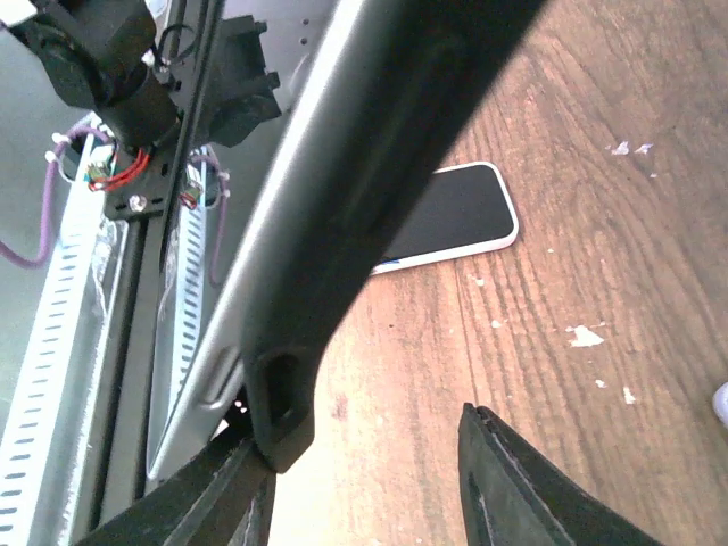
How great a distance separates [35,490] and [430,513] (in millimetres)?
271

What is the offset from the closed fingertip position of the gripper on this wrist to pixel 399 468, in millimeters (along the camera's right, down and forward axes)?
(22, 88, 182)

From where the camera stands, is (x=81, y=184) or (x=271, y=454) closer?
(x=271, y=454)

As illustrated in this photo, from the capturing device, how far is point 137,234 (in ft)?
1.282

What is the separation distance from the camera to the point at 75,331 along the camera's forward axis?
14.02 inches

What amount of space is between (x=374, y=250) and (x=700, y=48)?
19.17 inches

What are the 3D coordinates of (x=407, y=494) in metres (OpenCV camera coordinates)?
(0.028, 0.135, 0.270)

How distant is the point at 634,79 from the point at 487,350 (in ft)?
0.914

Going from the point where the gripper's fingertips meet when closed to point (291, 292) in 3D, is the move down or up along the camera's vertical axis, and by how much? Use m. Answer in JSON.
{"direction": "up", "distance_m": 0.032}

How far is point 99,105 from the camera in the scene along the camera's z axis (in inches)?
14.17

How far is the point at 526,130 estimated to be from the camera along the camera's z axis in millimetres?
374

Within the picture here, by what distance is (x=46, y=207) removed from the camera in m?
0.413

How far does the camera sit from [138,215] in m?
0.393

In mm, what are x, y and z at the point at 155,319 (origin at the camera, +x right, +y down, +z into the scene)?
(-164, 37, 351)

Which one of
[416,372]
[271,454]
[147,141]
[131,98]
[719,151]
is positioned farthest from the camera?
[147,141]

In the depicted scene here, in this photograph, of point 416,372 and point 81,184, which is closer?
point 416,372

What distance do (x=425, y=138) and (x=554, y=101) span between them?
406 mm

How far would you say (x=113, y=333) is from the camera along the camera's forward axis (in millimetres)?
350

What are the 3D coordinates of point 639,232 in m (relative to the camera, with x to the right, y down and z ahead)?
(0.201, -0.029, 0.319)

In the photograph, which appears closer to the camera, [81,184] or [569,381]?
[569,381]

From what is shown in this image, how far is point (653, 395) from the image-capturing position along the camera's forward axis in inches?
10.69

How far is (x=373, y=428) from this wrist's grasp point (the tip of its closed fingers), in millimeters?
206

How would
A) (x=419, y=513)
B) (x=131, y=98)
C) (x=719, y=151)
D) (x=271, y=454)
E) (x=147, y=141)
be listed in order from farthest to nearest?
(x=147, y=141)
(x=131, y=98)
(x=719, y=151)
(x=419, y=513)
(x=271, y=454)

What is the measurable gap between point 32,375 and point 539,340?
1.257 ft

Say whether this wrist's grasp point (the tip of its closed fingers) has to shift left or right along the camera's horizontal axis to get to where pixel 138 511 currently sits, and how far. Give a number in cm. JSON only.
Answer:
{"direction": "left", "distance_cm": 3.0}

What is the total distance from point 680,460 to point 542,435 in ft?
0.250

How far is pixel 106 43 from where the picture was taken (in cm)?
31.9
